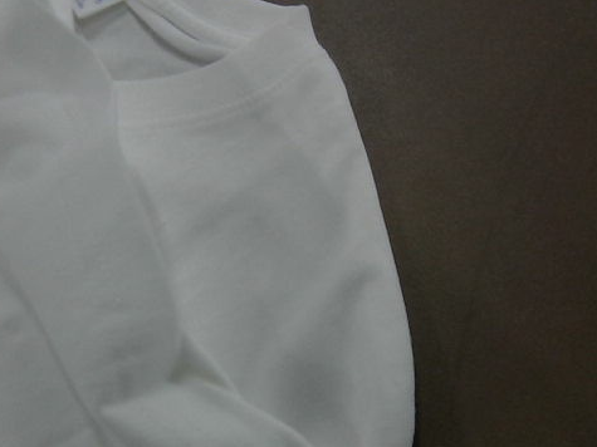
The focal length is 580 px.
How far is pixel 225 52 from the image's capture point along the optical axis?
0.231 metres

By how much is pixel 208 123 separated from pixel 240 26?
0.151ft

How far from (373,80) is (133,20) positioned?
0.353 ft

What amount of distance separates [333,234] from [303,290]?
2.2cm

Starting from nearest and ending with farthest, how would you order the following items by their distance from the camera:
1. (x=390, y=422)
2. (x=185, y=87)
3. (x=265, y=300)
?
(x=390, y=422) < (x=265, y=300) < (x=185, y=87)

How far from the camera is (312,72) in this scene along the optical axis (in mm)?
220

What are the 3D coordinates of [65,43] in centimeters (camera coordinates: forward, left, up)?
(23.8, 9.3, 7.2)

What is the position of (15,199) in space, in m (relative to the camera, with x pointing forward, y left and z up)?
(0.214, 0.103, 0.009)

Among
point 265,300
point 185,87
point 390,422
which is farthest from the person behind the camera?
point 185,87

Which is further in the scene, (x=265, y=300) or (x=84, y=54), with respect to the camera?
(x=84, y=54)

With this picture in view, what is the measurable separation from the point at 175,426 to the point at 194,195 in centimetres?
8.0

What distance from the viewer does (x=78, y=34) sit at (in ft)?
0.804

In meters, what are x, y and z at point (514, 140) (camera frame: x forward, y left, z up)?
(0.195, -0.072, 0.028)

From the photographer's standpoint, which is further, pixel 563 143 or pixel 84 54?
pixel 84 54

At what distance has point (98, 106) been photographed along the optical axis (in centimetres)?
22.7

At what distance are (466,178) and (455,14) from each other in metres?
0.070

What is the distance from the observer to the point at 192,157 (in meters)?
0.215

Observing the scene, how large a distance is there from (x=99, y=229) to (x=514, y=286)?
13.9 cm

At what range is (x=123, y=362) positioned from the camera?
0.596 feet

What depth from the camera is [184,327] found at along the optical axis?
0.611 ft

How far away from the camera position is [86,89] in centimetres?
23.1

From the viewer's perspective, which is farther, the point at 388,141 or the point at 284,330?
the point at 388,141

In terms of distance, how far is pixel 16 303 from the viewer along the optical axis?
201 mm
